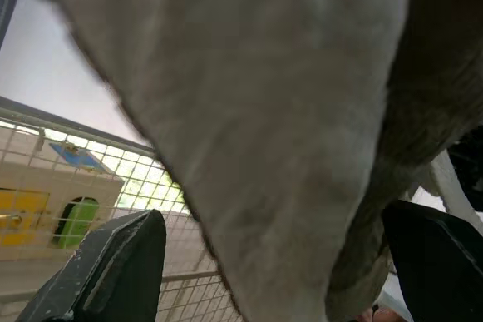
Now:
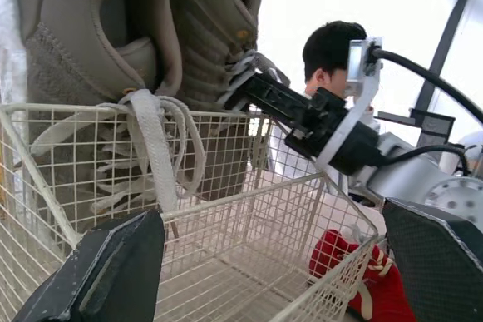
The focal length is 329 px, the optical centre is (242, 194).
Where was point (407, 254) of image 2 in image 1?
on the gripper
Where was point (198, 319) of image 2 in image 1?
out of view
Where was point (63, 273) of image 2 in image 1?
on the gripper
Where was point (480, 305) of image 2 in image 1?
on the gripper
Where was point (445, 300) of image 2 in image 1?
on the gripper
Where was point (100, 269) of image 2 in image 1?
on the gripper
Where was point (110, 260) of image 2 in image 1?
on the gripper
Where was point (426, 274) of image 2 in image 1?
on the gripper
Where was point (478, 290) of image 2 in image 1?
on the gripper
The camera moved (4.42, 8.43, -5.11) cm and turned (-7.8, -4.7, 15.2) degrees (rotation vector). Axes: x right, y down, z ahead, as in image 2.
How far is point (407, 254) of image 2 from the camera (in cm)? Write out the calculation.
Same point in image 1: it moves with the camera, so can't triangulate
Depth ≈ 8.8 cm
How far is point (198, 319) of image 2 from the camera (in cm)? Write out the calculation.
Same point in image 1: out of view, so can't triangulate
Depth ≈ 30.3 cm
